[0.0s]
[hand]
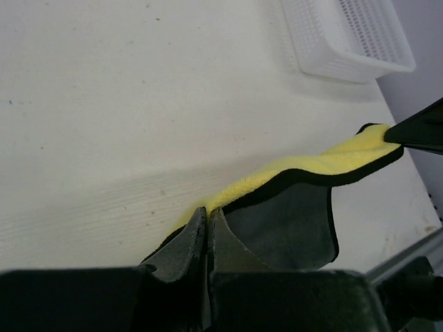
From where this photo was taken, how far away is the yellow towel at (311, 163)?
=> 20.6 cm
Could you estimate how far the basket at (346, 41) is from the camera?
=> 65.9 cm
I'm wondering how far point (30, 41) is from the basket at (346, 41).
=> 65.1 cm
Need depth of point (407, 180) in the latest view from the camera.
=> 59.3 cm
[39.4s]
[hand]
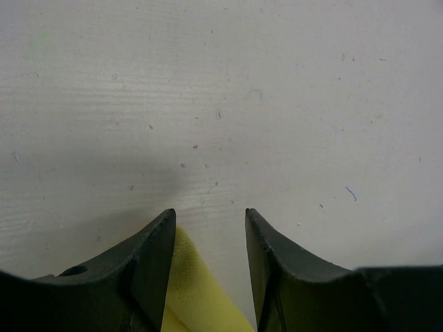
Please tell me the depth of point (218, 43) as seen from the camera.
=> 18.8 cm
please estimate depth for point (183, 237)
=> 18.2 cm
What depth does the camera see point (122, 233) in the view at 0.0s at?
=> 30.9 cm
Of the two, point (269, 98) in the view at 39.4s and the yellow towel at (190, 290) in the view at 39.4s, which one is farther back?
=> point (269, 98) in the view at 39.4s
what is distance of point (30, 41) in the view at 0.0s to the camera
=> 33.0 cm
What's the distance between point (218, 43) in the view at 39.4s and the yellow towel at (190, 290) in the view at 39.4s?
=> 16.4 cm
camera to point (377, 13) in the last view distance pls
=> 26.7 cm
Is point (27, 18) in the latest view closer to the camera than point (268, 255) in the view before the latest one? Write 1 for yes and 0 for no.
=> 1
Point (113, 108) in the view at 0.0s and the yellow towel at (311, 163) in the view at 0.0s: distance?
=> 26.7 cm
